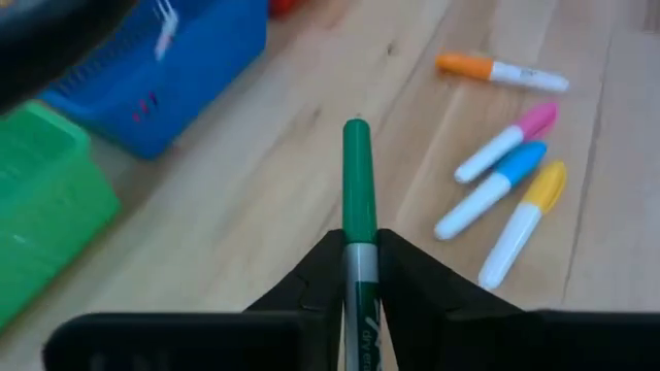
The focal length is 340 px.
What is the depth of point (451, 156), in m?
0.201
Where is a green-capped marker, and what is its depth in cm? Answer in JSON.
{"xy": [361, 226], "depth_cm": 10.0}
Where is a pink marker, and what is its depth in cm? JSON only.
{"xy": [534, 124], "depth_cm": 19.9}
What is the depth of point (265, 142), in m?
0.210
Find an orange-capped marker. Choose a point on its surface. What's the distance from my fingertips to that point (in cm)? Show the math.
Where the fingertips would meet: pixel (363, 247), depth ≈ 11.0 cm
Orange-capped marker: pixel (477, 67), depth ≈ 22.8 cm
Forward = object depth - fingertip depth = 22.8 - 11.0 = 11.8 cm
Right of the fingertips ≈ 9.0 cm
Down from the fingertips ≈ -10.2 cm
Straight-line distance = √(forward² + right² + down²) = √(11.8² + 9.0² + (-10.2)²) = 18.0 cm
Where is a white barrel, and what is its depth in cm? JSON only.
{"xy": [509, 138], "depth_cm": 19.3}
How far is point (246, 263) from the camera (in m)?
0.169
